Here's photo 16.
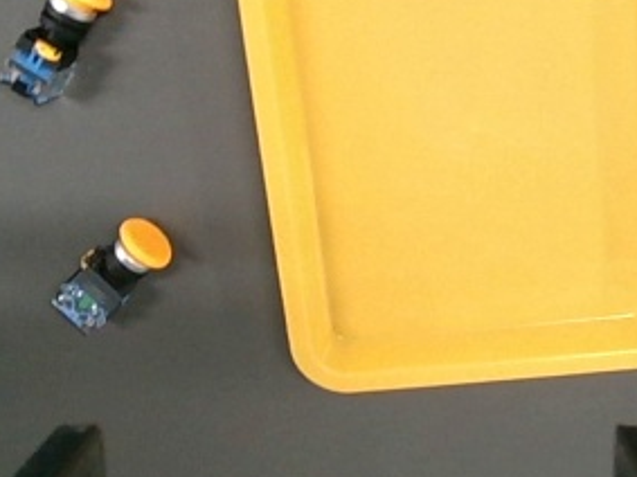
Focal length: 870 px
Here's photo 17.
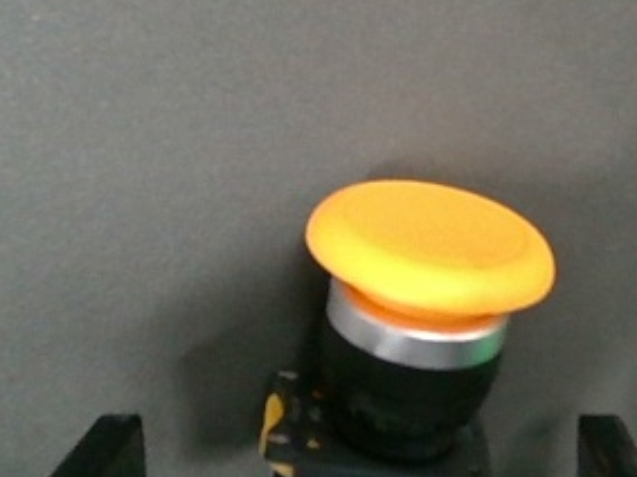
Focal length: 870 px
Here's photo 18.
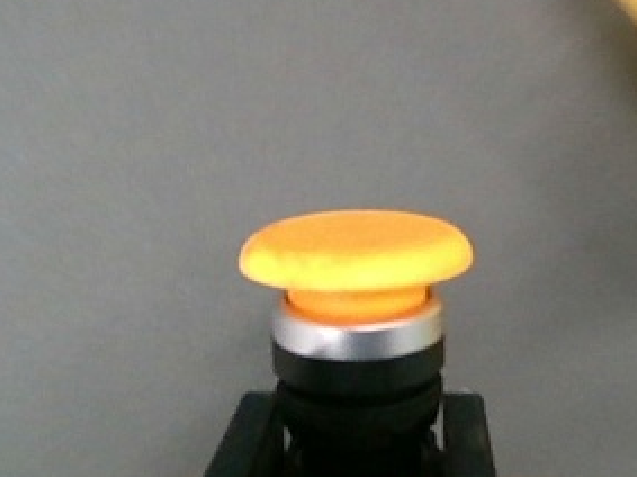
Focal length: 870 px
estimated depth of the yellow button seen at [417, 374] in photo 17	5.4 in
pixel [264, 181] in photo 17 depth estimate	6.1 in
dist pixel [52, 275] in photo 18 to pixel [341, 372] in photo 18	6.6 in
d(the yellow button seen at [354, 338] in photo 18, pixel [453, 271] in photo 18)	0.9 in
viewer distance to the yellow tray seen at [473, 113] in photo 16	21.5 in
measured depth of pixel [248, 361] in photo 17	6.6 in
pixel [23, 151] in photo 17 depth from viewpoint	6.0 in
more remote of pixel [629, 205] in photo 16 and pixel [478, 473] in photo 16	pixel [478, 473] in photo 16
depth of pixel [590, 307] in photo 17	6.4 in
